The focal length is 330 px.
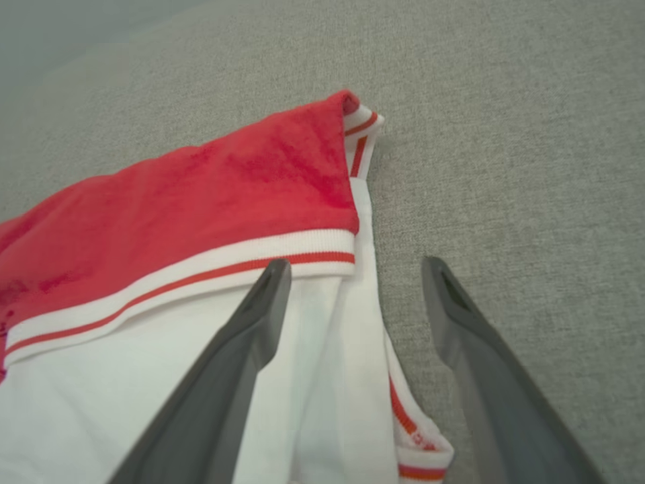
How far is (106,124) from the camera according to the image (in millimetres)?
232

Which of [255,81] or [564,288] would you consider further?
[255,81]

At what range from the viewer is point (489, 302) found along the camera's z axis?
4.29 inches

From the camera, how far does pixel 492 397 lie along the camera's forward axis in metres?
0.063

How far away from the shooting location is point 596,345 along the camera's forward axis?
9.6 centimetres

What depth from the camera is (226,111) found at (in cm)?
19.3

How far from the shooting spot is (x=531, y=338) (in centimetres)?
10.2

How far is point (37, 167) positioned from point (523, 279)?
30.7 centimetres

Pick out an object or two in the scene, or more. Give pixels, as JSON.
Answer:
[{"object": "white sleeve", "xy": [149, 376]}]

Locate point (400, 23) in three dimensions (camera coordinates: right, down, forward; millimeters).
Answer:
(44, -123, 181)

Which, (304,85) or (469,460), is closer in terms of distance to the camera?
(469,460)

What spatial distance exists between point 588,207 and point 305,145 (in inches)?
4.15

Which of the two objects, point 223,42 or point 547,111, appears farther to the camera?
point 223,42

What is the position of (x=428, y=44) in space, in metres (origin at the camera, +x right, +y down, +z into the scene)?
(0.055, -0.102, 0.166)

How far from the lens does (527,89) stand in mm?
137

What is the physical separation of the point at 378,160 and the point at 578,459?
12.0 centimetres

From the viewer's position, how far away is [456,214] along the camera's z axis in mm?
124
